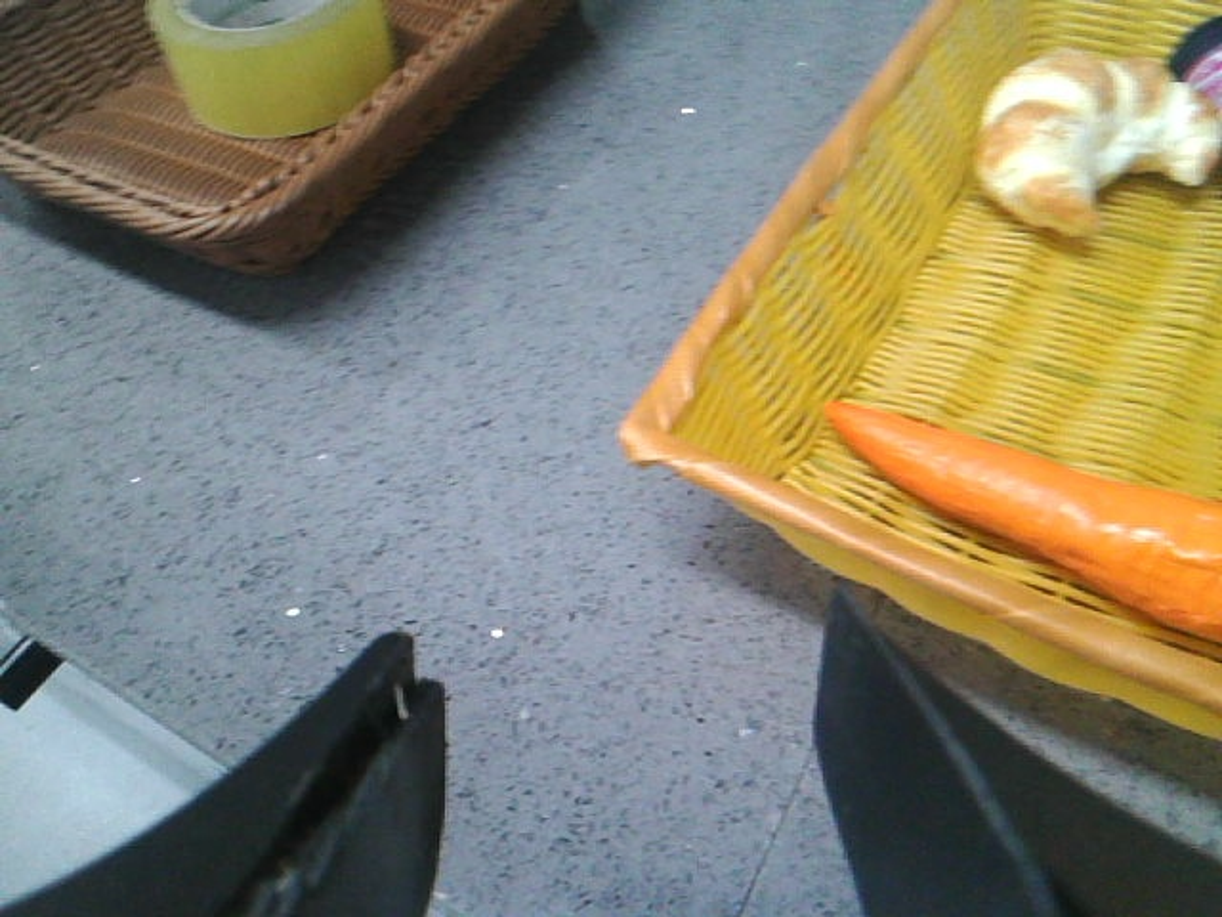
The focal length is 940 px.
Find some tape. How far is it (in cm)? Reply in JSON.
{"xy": [264, 67], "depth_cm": 44.3}
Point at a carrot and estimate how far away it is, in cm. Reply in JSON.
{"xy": [1138, 543], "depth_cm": 27.3}
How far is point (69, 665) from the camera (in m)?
0.323
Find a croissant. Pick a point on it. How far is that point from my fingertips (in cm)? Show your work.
Where the fingertips would meet: at (628, 694), depth ≈ 11.7 cm
Croissant: at (1079, 119), depth ≈ 38.3 cm
Ahead = object depth - fingertip depth = 38.3 - 11.7 = 26.6 cm
Right of the fingertips ≈ 18.9 cm
Down from the fingertips ≈ -16.0 cm
Total distance = √(ahead² + right² + down²) = √(26.6² + 18.9² + (-16.0)²) = 36.3 cm
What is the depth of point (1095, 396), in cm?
35.5
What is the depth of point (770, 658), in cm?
30.8
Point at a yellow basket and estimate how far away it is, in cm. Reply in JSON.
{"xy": [888, 291], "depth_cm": 37.8}
